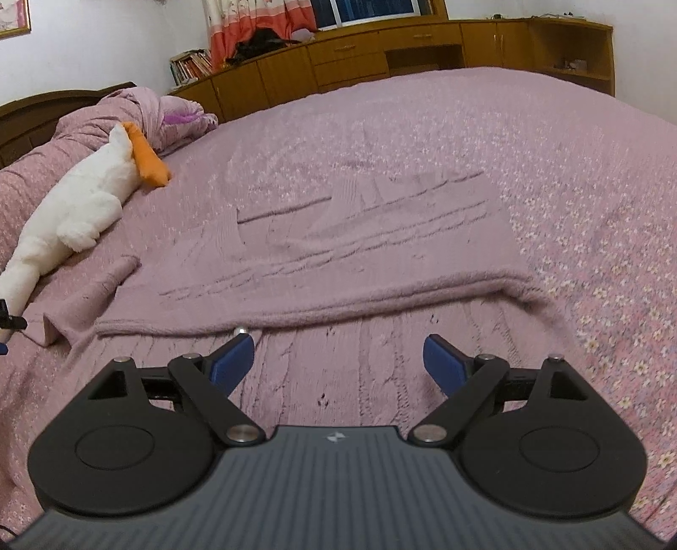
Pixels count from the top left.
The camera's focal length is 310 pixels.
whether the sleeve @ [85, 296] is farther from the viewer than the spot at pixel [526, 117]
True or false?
False
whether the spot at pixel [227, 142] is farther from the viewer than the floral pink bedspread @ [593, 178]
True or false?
True
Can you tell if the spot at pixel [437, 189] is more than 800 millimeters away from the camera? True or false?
False
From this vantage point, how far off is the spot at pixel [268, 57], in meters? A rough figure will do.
1.94 meters
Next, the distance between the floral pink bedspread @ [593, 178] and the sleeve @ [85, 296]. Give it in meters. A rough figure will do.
0.63 meters
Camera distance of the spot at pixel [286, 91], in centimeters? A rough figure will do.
210 centimeters
